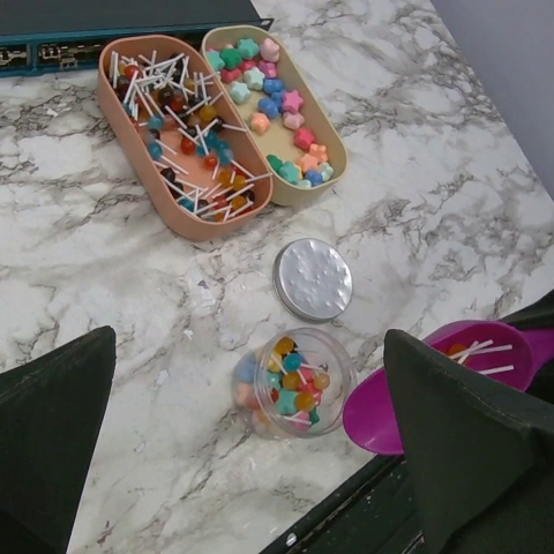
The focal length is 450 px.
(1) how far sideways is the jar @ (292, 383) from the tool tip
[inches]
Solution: Right 1.0 inches.
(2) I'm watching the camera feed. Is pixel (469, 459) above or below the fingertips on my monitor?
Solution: Below.
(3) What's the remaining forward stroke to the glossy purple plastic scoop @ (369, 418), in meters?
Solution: 0.025 meters.
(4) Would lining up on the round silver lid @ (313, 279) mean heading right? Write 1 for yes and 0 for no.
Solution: 1
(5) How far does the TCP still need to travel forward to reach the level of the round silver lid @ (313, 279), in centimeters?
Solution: 20.0 centimeters.
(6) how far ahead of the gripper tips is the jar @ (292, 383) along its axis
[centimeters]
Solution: 8.7 centimeters.
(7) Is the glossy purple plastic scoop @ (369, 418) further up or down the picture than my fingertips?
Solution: Down.
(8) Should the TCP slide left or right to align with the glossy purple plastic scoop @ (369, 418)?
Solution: Right.
